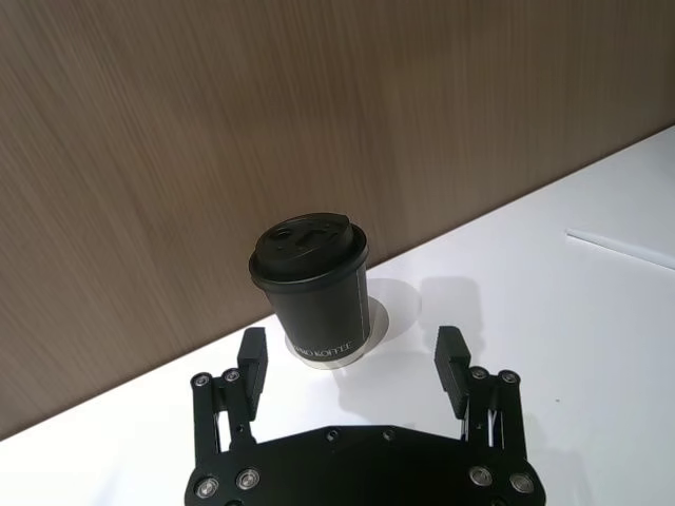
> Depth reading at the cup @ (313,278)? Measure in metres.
~0.273 m.
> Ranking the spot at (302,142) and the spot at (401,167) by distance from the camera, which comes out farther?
The spot at (401,167).
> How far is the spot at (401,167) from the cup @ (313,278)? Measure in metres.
~0.195 m.
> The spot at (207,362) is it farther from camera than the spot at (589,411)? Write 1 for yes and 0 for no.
1
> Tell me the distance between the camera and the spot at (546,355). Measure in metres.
~0.295 m.
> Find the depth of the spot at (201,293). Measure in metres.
~0.372 m.
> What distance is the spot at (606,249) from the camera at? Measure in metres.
~0.387 m.
